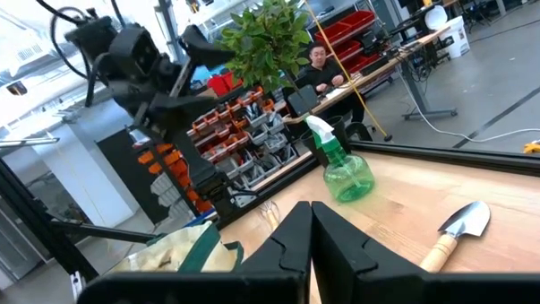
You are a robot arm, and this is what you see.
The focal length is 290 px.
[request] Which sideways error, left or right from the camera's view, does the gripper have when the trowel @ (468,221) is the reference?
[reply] left
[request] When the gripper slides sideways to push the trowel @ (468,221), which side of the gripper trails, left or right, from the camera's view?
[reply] left
